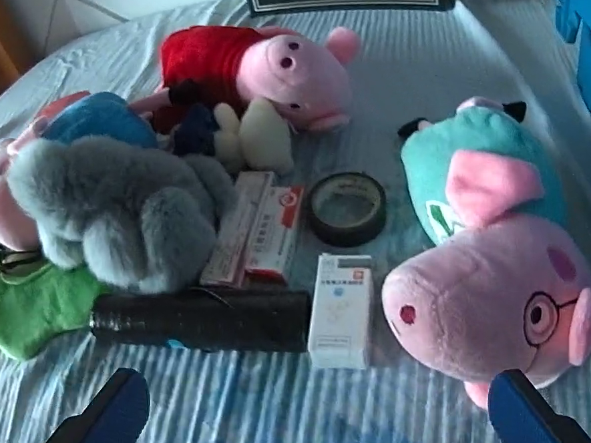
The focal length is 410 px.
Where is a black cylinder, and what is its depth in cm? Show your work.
Pixel: (202, 321)
Endpoints: (199, 349), (201, 287)
Apparent size = √((201 - 199)² + (349 - 287)²) = 62 px
Actual size ≈ 3.7 cm
Distance = focal length × actual size / apparent size = 410 × 3.7 / 62 = 24.5 cm
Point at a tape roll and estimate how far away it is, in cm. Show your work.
Pixel: (346, 207)
Endpoints: (306, 210), (386, 210)
Apparent size = 386 - 306 = 80 px
Actual size ≈ 5.4 cm
Distance = focal length × actual size / apparent size = 410 × 5.4 / 80 = 27.7 cm
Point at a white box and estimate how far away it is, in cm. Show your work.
Pixel: (342, 311)
Endpoints: (338, 368), (344, 255)
Apparent size = √((344 - 338)² + (368 - 255)²) = 113 px
Actual size ≈ 6.4 cm
Distance = focal length × actual size / apparent size = 410 × 6.4 / 113 = 23.2 cm
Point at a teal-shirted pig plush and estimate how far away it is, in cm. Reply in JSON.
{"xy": [495, 277], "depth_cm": 15.4}
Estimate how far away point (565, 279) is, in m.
0.158
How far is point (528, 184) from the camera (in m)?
0.179
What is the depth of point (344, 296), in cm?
22.2
